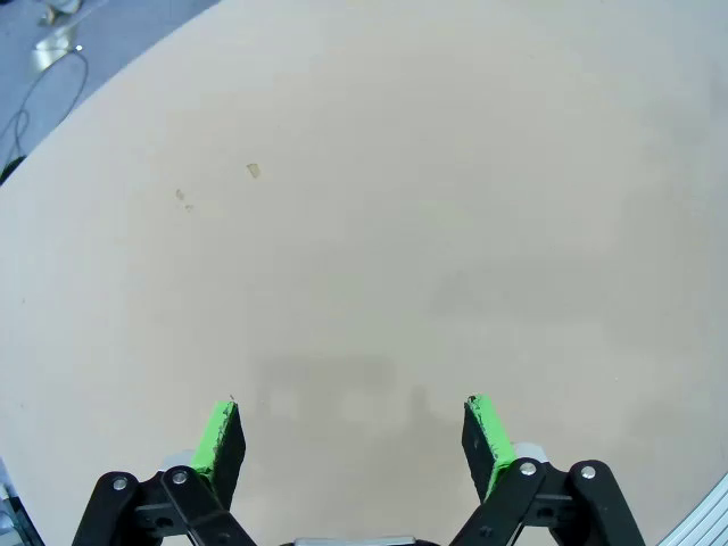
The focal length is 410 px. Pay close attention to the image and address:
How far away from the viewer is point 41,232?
29.1 cm

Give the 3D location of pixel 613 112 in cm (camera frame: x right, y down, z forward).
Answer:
(17.9, -13.5, 24.7)

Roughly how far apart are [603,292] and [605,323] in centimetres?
2.0

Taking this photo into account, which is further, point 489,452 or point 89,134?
point 89,134

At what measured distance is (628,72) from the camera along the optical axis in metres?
0.248

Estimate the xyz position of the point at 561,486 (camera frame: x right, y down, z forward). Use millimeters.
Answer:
(49, 50, 90)

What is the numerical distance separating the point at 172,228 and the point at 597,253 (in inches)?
11.65

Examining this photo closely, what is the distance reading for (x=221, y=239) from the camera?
0.268 meters

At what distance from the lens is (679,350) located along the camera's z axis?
0.225m

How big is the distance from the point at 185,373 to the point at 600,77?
375 millimetres

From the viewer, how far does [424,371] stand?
24.4 centimetres

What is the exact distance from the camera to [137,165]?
28.5 centimetres

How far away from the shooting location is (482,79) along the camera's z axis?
0.261 m

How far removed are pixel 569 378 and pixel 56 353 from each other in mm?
394

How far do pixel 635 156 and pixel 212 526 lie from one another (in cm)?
31.7

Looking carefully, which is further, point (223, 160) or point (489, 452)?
point (223, 160)

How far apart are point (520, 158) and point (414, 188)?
75 millimetres

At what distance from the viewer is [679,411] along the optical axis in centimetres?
22.0

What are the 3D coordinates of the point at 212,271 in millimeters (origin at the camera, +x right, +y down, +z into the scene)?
(-109, -16, 266)

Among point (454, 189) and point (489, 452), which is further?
point (454, 189)

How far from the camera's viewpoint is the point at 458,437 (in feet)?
0.778
